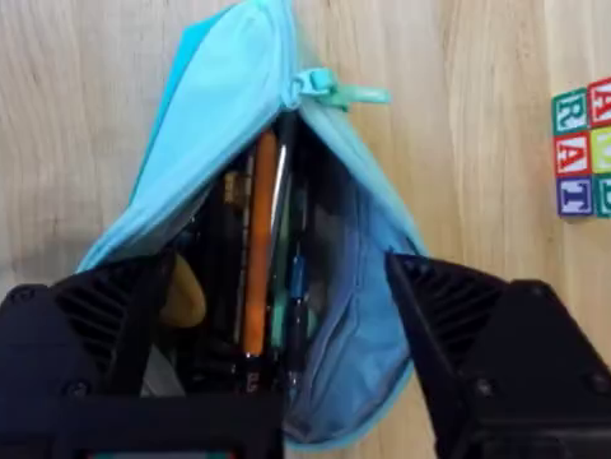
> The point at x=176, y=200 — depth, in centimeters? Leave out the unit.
18.6
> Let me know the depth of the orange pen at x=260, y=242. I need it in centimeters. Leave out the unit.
22.7
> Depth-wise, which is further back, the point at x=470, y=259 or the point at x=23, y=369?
point at x=470, y=259
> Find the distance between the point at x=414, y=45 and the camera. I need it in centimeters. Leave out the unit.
31.1
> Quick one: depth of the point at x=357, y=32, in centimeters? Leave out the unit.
29.6
